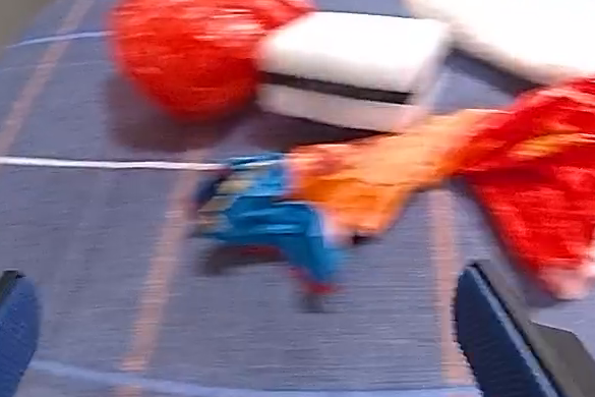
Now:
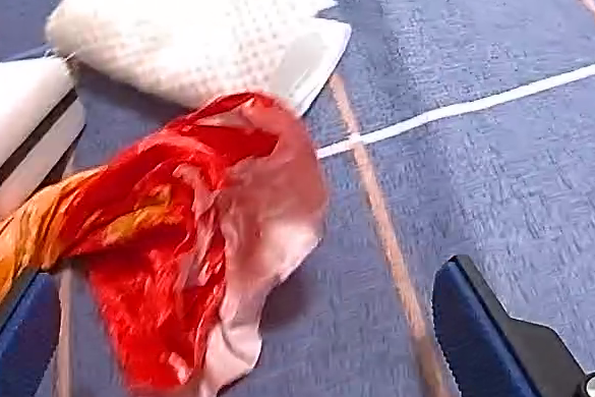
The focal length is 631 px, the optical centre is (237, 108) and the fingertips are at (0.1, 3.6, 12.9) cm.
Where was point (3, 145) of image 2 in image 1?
[419, 70]
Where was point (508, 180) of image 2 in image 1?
out of view
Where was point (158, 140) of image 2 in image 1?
[563, 91]
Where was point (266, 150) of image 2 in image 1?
out of view
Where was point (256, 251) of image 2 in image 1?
out of view
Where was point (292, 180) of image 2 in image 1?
out of view
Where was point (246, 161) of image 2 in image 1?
out of view
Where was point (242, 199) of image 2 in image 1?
out of view
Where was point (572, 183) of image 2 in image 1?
out of view
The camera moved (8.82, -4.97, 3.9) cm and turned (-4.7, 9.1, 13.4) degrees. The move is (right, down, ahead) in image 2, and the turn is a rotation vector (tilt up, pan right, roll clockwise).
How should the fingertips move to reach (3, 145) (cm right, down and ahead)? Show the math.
Same point in image 1: (419, 70)
Lens distortion: small
Without the rotation = (419, 70) rotated by (4.7, -9.1, -13.4) degrees = (297, -9)
Shift in x = 297 - 3 = 294 px
Pixels from centre = 297 - 237 = 60 px
Depth = (focal length * move right - pixels from centre * move ahead) / shift = (631 * 8.82 - 60 * 3.9) / 294 = (5565.42 - 234) / 294 = 5331.42 / 294 = 18.1 cm
Right of the camera ≈ -7.1 cm
Down from the camera ≈ 1.1 cm
Offset = (right, down, depth) - fingertips = (-7.1, 1.1, 18.1) - (0.1, 3.6, 12.9) = (-7.2, -2.5, 5.2) cm
Between the fingers? no
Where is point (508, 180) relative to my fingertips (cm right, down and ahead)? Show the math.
Same point in image 1: out of view, so can't triangulate
Estimated depth ≈ 15.1 cm
Right of the camera ≈ 7.0 cm
Down from the camera ≈ 1.8 cm
Offset = (right, down, depth) - fingertips = (7.0, 1.8, 15.1) - (0.1, 3.6, 12.9) = (6.9, -1.8, 2.2) cm
Between the fingers? no
